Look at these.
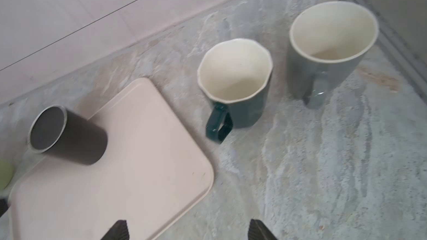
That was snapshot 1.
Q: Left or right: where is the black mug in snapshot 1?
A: Left.
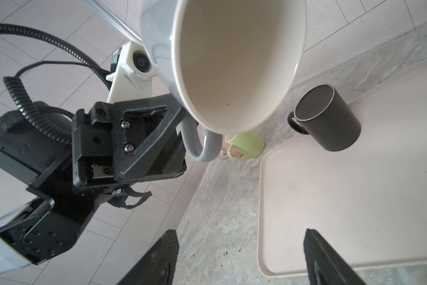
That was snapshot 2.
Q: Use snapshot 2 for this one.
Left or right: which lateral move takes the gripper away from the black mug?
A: Left.
